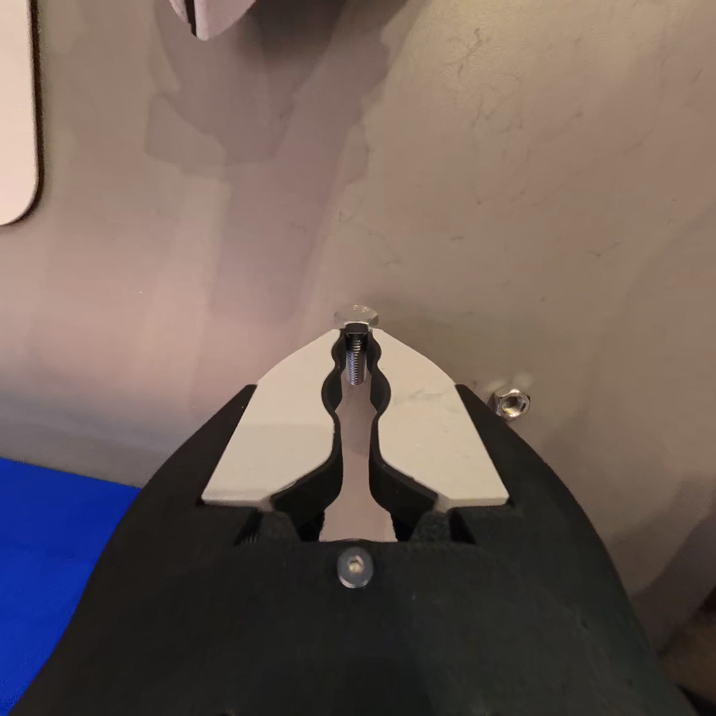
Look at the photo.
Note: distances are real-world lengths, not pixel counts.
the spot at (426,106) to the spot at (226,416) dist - 15 cm
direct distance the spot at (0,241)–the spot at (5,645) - 17 cm
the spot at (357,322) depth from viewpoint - 12 cm
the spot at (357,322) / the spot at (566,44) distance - 14 cm
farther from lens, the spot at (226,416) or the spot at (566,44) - The spot at (566,44)
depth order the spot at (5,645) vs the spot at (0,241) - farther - The spot at (0,241)
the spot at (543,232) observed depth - 14 cm
